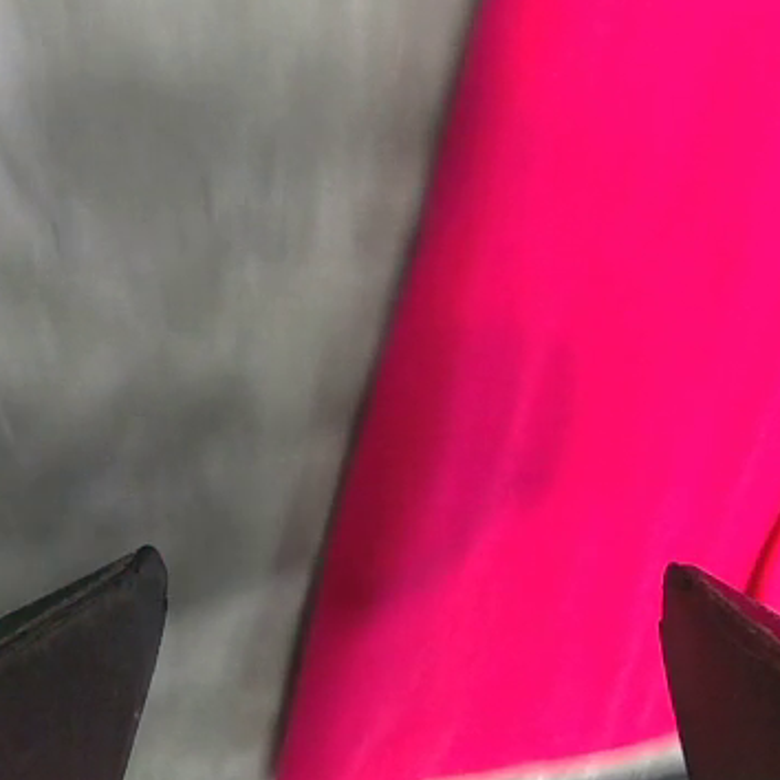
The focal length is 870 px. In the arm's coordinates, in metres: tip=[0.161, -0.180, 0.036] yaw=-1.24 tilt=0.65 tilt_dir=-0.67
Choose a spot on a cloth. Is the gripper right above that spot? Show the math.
Cloth: at (778, 203)
Spot straight below the gripper: (341, 506)
Gap right in the picture ≈ 0.109 m
Gap up in the picture ≈ 0.046 m
Picture right, in the arm's axes = (cos(yaw), sin(yaw)) = (cos(-1.24), sin(-1.24)) = (0.325, -0.946)
Picture up, in the arm's axes = (-sin(yaw), cos(yaw)) = (0.946, 0.325)
Move = gap right · picture right + gap up · picture up = 0.109 · (0.325, -0.946) + 0.046 · (0.946, 0.325) = (0.079, -0.088) m
New position = tip + move = (0.161, -0.180) + (0.079, -0.088) = (0.240, -0.268) m
Distance to move = √(0.079² + (-0.088)²) = 0.118 m
Lined up (within 0.02 m)? 0.118 ≥ 0.02, so no
